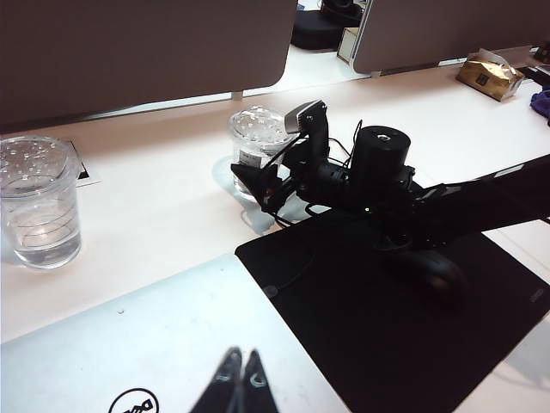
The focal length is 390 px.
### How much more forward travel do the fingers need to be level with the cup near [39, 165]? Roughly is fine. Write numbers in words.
Twenty-eight centimetres

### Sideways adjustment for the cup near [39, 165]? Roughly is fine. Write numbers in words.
Left twenty-three centimetres

